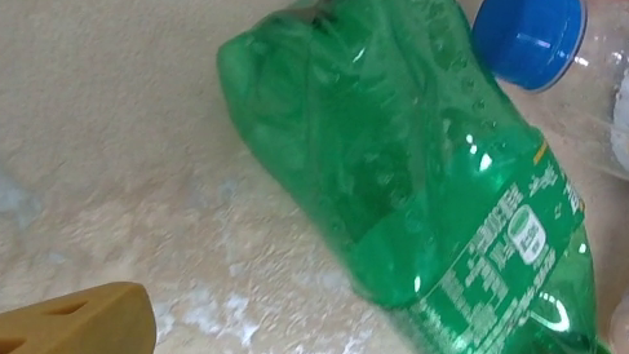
Prompt: For a person standing opposite the camera and facing it, which side of the green bottle near (360, 94) is the blue cap near (530, 23) on from their point of view, right or left?
Response: left

Prompt: If the image were mirrored left-to-right, which side would the blue cap near (530, 23) be on relative to the green bottle near (360, 94), right or left?
Response: left

Prompt: Rotate this image 180 degrees: would the blue cap near (530, 23) then appear higher than the green bottle near (360, 94)?
Response: no

Prompt: If objects were handed over in order from the top of the image to the bottom, which of the blue cap near (530, 23) or the green bottle near (360, 94) would be handed over last?
Response: the green bottle

